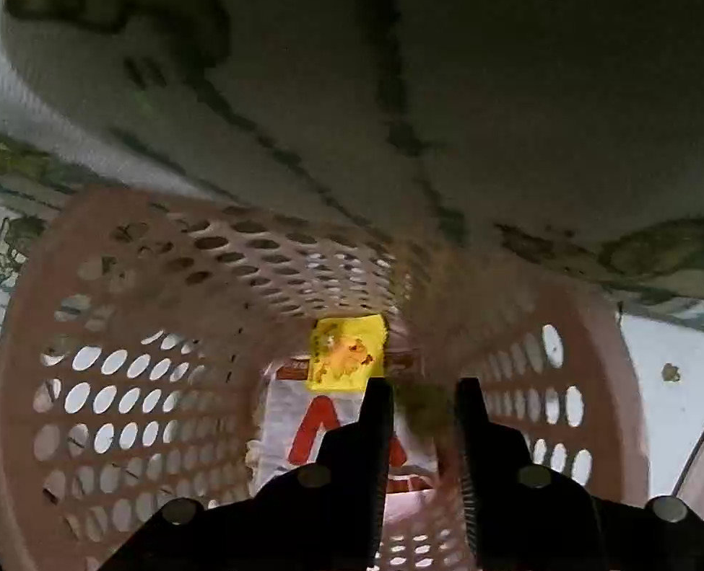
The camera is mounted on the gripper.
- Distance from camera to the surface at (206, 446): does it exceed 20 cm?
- yes
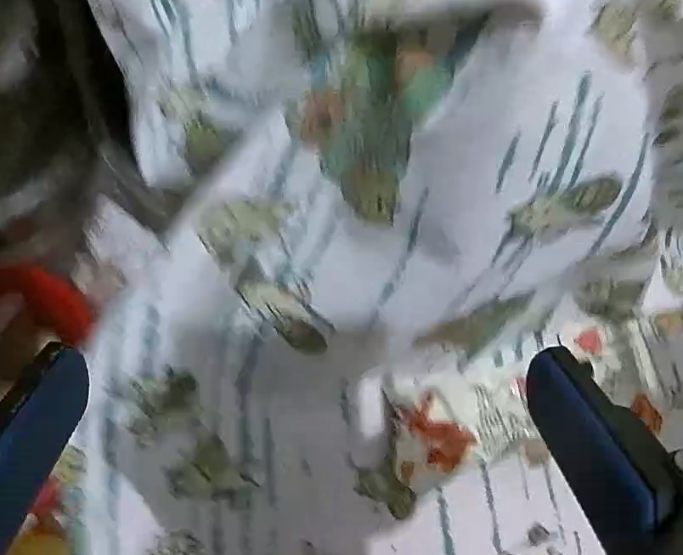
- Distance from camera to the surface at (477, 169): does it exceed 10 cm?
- yes
